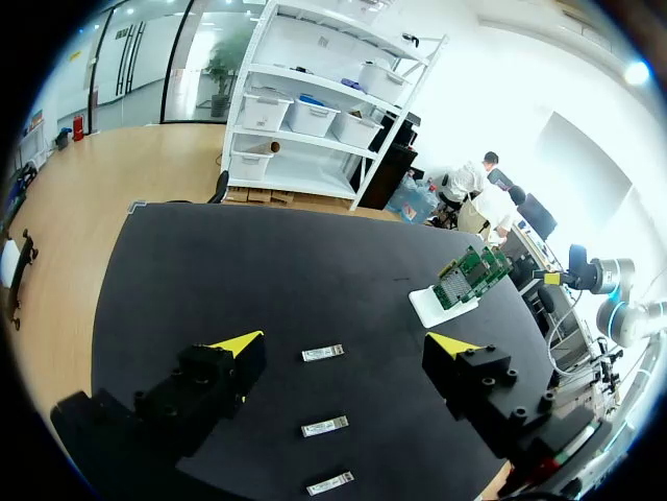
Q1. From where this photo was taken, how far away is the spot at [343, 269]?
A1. ~0.39 m.

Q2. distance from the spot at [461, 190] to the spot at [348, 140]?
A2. ~1.53 m.

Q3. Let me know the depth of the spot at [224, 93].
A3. ~2.08 m.

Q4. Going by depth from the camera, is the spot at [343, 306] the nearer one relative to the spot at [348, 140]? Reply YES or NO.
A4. YES.

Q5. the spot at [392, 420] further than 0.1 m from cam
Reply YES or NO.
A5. YES.

